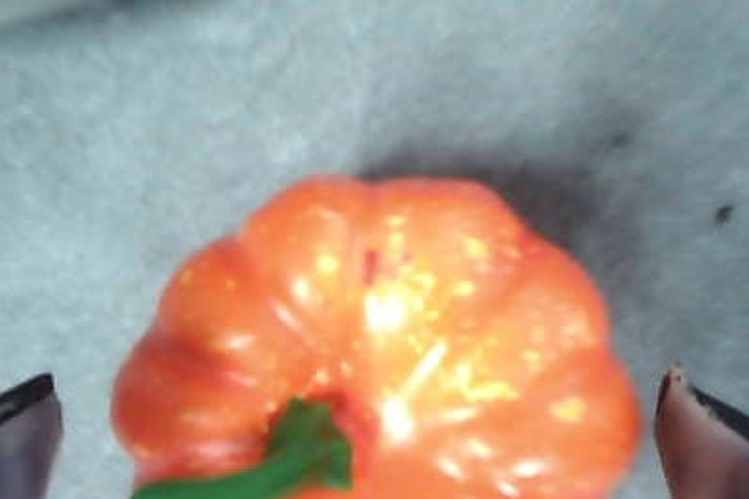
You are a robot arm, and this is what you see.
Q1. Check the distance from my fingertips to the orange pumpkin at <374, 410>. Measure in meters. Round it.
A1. 0.01m

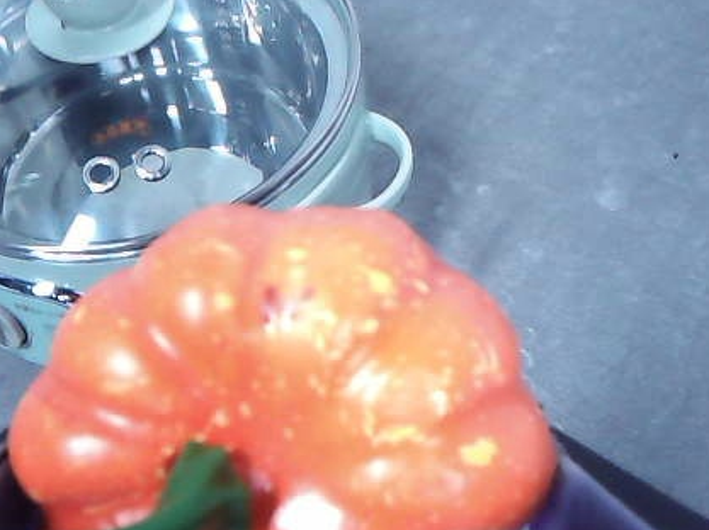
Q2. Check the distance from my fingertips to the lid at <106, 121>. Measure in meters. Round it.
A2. 0.40m

